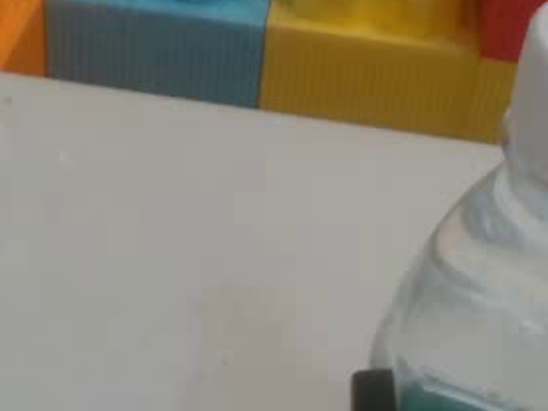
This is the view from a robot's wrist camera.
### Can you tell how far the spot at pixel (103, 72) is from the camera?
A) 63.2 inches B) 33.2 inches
B)

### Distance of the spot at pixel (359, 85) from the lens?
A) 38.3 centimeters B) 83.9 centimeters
B)

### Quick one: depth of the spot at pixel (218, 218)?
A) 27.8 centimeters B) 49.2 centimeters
B)

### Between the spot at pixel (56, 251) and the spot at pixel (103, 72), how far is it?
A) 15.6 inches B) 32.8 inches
A)

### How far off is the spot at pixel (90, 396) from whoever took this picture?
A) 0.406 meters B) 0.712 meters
A)

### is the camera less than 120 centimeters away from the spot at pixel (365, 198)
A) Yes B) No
A)

